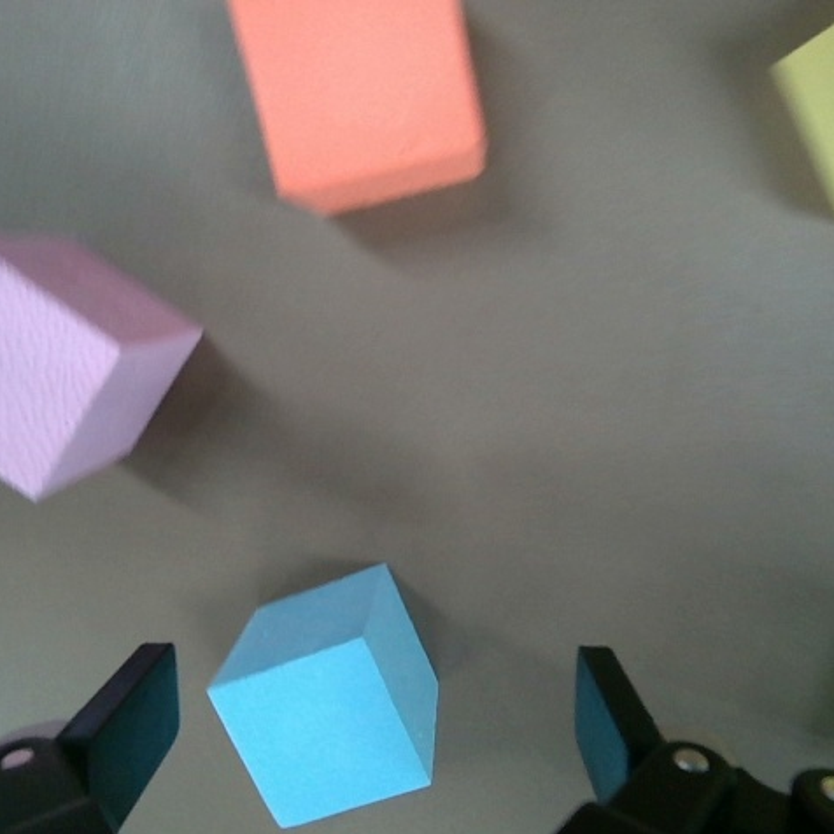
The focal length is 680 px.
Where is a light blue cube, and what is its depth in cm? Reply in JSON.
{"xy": [328, 696], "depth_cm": 22.6}
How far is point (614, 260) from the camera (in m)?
0.248
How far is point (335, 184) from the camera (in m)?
0.196
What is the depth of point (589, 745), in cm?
13.1
